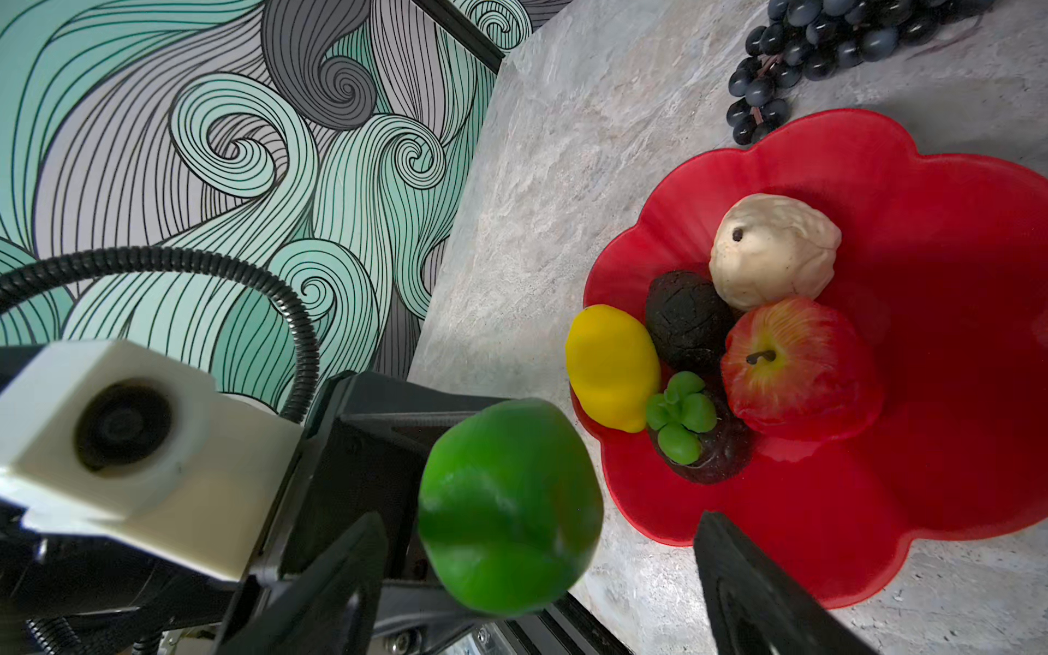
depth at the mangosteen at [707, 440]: 21 cm
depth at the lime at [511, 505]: 8 cm
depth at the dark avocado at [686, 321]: 24 cm
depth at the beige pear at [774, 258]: 19 cm
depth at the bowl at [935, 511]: 15 cm
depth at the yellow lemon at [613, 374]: 25 cm
